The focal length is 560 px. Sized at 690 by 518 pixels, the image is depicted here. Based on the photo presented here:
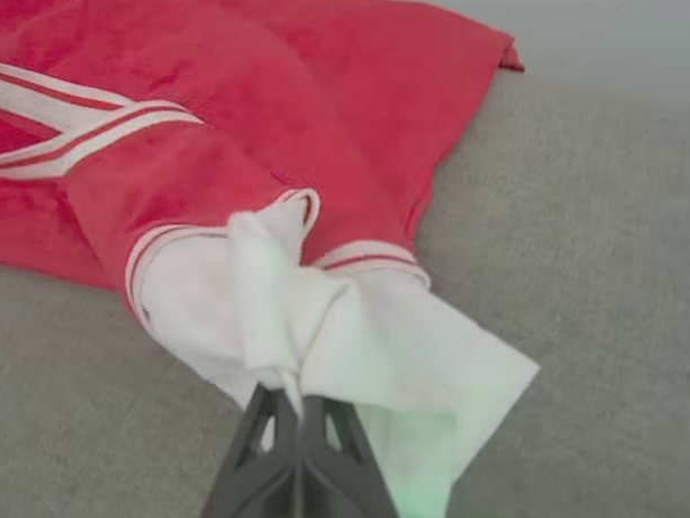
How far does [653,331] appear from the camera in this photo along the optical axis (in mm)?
237

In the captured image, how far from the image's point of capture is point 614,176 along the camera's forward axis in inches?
11.28

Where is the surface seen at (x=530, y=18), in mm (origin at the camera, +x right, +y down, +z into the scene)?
(122, -160, 396)

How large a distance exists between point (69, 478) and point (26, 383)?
0.049m

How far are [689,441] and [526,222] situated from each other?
0.109 m

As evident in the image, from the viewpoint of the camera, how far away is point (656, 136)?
30.2cm

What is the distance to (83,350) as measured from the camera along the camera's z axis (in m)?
0.232

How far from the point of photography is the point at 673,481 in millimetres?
204

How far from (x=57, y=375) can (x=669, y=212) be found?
0.282 meters

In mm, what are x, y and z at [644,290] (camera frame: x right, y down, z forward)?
(124, 14, 248)

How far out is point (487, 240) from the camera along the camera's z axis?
0.865ft

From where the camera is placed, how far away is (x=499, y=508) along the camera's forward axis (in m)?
0.198

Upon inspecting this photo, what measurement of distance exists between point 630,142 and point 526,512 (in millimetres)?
197

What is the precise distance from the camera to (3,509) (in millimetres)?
197

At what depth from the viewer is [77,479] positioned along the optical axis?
20.3cm

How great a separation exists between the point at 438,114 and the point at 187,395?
178 millimetres

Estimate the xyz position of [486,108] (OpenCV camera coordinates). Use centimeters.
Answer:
(7.4, -8.0, 31.5)

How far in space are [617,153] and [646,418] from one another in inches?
5.46
